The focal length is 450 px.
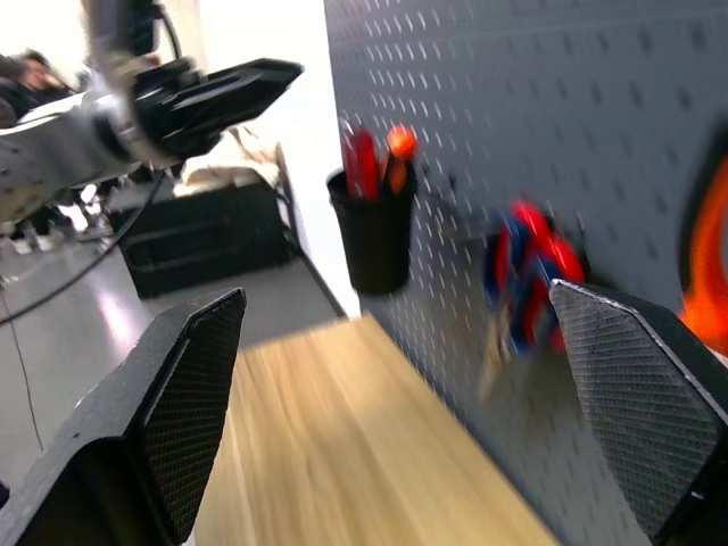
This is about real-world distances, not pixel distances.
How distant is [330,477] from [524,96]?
15.19 inches

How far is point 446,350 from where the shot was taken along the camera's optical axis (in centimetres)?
50.1

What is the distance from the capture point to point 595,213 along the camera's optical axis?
0.25 meters

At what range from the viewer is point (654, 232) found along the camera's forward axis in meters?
0.22

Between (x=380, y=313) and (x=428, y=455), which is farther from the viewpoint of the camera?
(x=380, y=313)

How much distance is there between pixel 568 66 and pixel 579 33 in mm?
17

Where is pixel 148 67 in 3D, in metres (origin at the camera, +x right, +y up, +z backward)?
(-0.138, 0.132, -0.293)

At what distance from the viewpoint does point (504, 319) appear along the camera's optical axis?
0.29 meters

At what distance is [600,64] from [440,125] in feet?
0.55

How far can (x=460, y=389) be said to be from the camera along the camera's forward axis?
0.49 m

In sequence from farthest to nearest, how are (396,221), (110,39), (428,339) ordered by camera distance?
(428,339)
(396,221)
(110,39)

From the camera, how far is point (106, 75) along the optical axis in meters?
0.28

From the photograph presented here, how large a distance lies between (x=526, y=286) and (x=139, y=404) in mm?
229

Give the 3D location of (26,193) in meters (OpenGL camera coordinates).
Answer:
(-0.244, 0.055, -0.327)

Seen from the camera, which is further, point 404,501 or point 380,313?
point 380,313

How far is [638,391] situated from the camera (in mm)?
73

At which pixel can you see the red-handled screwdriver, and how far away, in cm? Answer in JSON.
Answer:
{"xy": [360, 162], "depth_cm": 39.7}

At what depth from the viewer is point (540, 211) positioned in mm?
291
